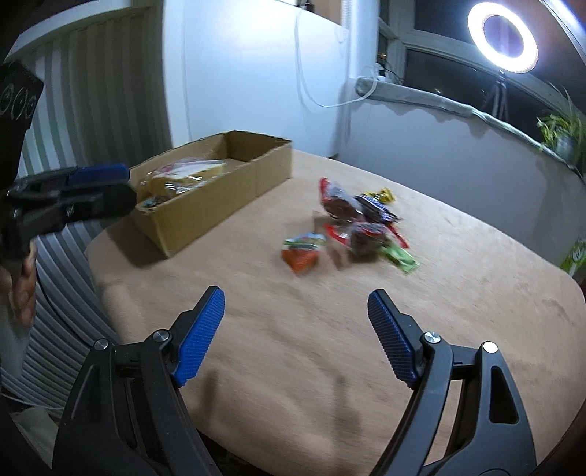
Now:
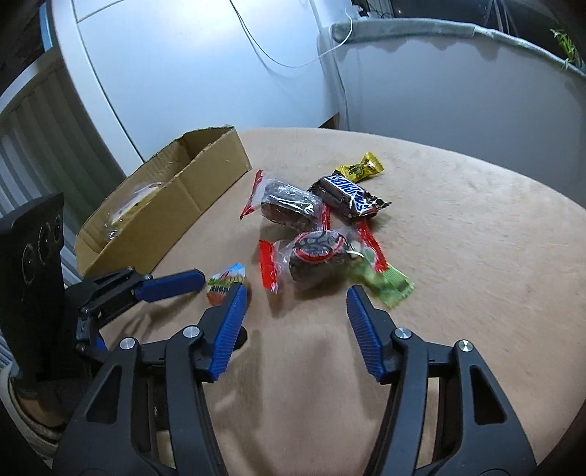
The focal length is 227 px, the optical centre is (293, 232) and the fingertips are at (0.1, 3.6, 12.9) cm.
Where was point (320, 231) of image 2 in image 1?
[368, 223]
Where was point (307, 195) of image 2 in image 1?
[356, 202]
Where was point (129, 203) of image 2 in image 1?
[180, 169]
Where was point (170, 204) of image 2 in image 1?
[241, 181]
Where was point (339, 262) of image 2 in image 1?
[379, 242]
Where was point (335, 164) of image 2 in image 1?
[361, 190]
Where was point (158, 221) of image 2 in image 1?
[227, 192]
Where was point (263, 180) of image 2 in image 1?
[330, 184]
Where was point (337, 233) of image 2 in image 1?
[380, 225]
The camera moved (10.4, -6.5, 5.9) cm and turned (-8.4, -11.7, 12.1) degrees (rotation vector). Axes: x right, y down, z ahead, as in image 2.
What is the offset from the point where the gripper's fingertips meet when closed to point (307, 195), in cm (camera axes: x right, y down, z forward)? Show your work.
In image 1: (356, 202)
Lens distortion: small
With the camera's turn undone = (356, 202) rotated by (8.4, 11.7, -12.1) degrees = (400, 144)
Disparity in x = 400 - 307 = 93 px
Pixels from centre = 400 - 293 = 107 px
Depth = (focal length · move right - pixels from centre · move ahead) / disparity = (227 · 10.4 - 107 · 5.9) / 93 = (2360.8 - 631.3) / 93 = 1729.5 / 93 = 18.6 cm
Right of the camera = (x - centre x) · depth / focal length = (307 - 293) · 18.6 / 227 = 1.1 cm
Down from the camera = (y - centre y) · depth / focal length = (195 - 232) · 18.6 / 227 = -3.0 cm
Offset = (right, down, depth) - fingertips = (1.1, -3.0, 18.6) - (0.1, 3.6, 12.9) = (1.0, -6.6, 5.7) cm
Between the fingers? no
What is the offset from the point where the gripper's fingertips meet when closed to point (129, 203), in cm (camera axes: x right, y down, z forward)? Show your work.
In image 1: (180, 169)
Lens distortion: too large to triangulate
Estimated depth ≈ 22.9 cm
Right of the camera ≈ -20.8 cm
Down from the camera ≈ -3.7 cm
Offset = (right, down, depth) - fingertips = (-20.8, -3.7, 22.9) - (0.1, 3.6, 12.9) = (-20.9, -7.3, 10.0) cm
Between the fingers? no
